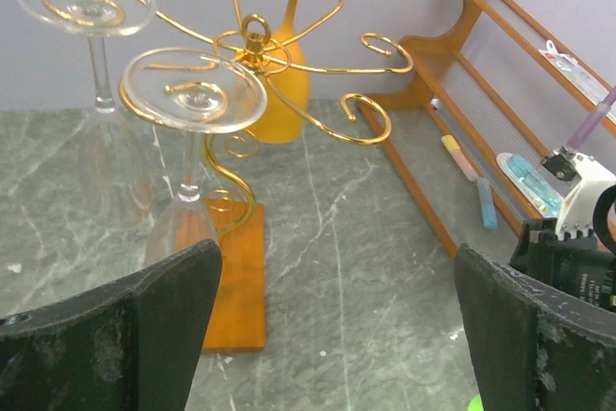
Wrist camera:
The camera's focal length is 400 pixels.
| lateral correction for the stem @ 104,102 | left |
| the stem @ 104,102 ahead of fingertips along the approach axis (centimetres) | 15.3 |
